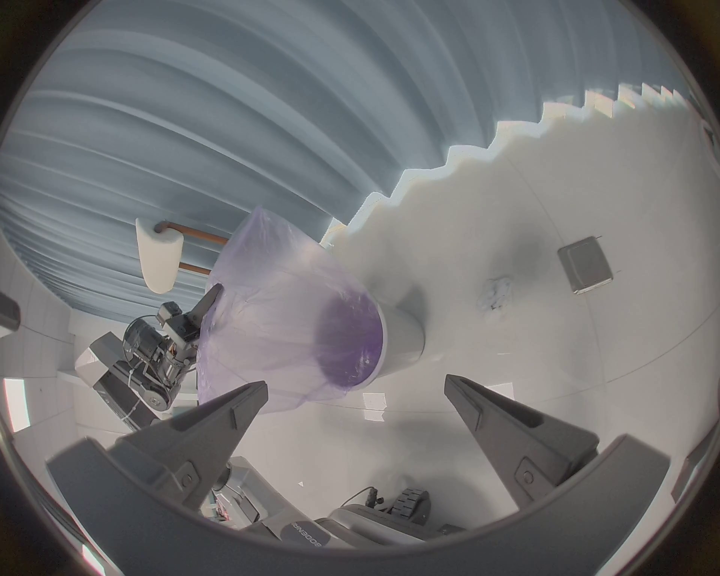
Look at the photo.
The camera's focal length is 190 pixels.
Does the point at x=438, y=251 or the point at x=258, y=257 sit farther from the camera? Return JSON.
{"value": "point at x=438, y=251"}
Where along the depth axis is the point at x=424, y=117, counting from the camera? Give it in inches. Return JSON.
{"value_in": 16.5}
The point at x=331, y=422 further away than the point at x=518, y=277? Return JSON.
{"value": true}
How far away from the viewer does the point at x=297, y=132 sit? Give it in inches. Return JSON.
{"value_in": 18.2}
